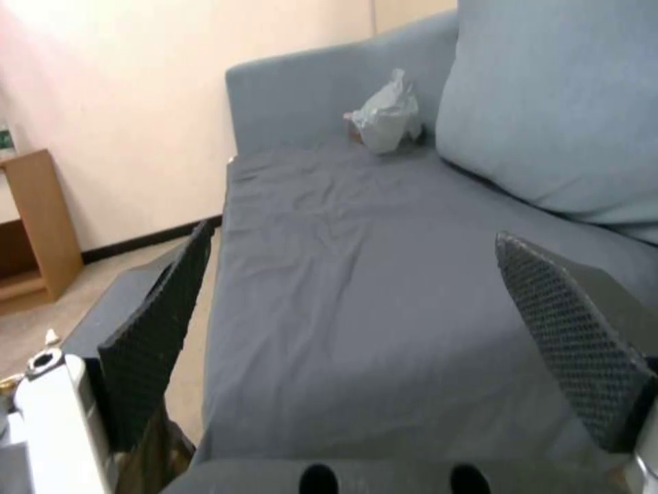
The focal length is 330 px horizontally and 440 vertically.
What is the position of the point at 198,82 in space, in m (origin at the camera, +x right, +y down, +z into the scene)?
(-0.593, -0.556, 1.486)

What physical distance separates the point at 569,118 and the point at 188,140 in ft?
4.846

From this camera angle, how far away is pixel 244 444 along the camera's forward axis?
302 mm

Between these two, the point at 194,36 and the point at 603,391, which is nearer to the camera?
the point at 603,391

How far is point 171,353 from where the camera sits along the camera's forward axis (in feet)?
0.301

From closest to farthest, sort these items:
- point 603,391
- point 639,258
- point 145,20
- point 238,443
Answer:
1. point 603,391
2. point 238,443
3. point 639,258
4. point 145,20

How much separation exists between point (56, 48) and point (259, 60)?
31.61 inches

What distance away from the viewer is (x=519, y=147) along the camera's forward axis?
0.565m

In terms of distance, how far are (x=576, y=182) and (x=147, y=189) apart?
1.619 metres

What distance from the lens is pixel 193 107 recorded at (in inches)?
59.27

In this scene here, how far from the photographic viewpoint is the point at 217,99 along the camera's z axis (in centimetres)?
152.4

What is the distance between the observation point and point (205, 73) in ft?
4.868

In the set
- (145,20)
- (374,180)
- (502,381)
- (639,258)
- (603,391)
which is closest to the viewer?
(603,391)

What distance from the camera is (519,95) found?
574 mm

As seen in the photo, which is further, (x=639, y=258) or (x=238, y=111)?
(x=238, y=111)

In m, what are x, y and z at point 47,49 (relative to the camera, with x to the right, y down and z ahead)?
(-1.128, -0.595, 1.309)

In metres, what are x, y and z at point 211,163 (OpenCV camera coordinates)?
(-0.570, -0.302, 1.592)

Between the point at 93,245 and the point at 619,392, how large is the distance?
1875mm

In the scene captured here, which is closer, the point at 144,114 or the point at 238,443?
the point at 238,443

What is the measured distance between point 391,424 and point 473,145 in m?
0.518

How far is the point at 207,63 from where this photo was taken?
1474mm

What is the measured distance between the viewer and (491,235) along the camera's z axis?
19.40 inches

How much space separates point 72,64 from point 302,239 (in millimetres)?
1383
